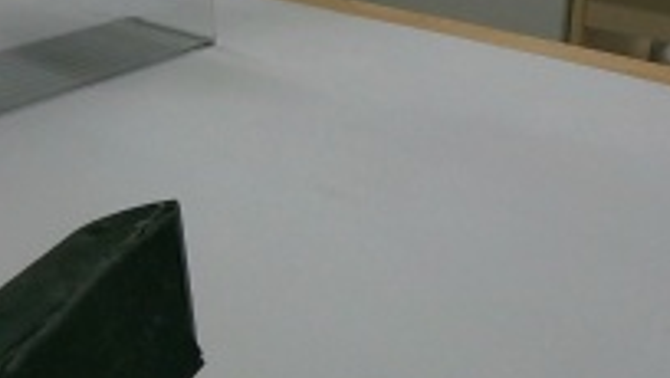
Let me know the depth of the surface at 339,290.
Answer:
about 260 mm
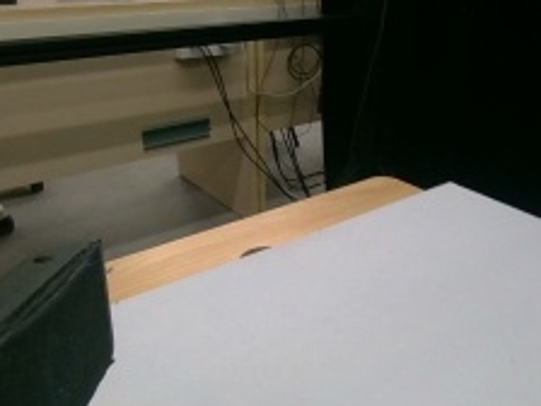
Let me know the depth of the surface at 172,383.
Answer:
about 325 mm
